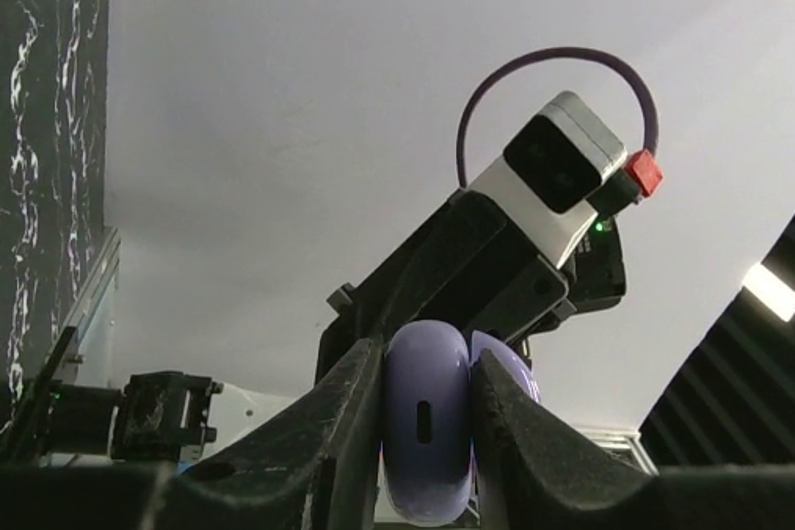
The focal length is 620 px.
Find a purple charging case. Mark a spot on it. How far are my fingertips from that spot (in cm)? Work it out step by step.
Where the fingertips would meet: pixel (424, 340), depth ≈ 14.9 cm
Purple charging case: pixel (428, 391), depth ≈ 13.3 cm
Forward = object depth − fingertip depth = 13.3 − 14.9 = -1.6 cm
Right of the fingertips ≈ 0.1 cm
Down from the fingertips ≈ 0.9 cm
Straight-line distance = √(forward² + right² + down²) = √((-1.6)² + 0.1² + 0.9²) = 1.8 cm
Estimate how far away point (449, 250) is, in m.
0.270
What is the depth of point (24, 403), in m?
0.509
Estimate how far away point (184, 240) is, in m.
0.794
